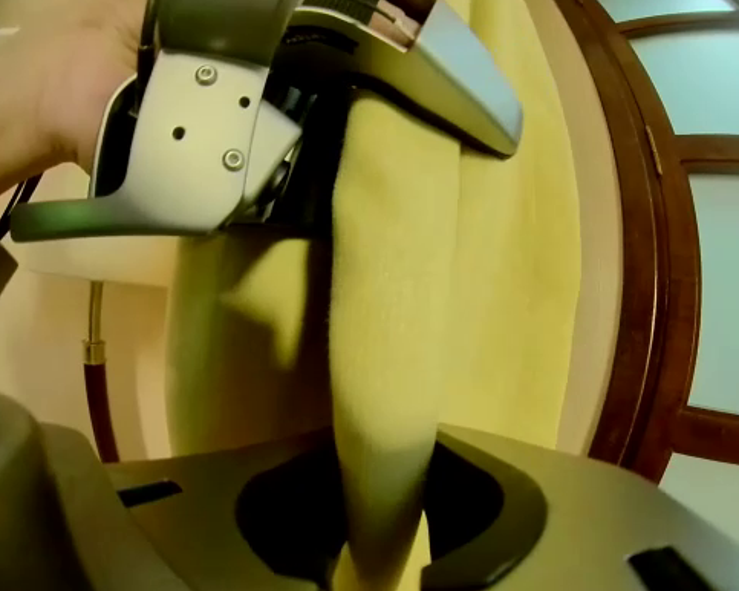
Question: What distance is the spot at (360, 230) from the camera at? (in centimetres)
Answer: 8

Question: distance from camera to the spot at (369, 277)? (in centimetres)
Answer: 8

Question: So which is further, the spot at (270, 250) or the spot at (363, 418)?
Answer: spot at (270, 250)

